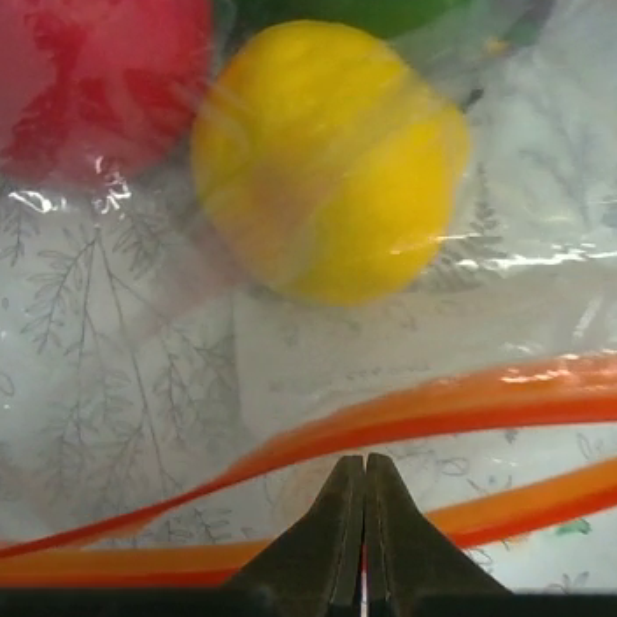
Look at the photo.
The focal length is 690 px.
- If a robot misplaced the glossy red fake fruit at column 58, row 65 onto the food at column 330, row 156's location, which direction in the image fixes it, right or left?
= left
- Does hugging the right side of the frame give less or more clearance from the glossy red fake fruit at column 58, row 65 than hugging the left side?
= more
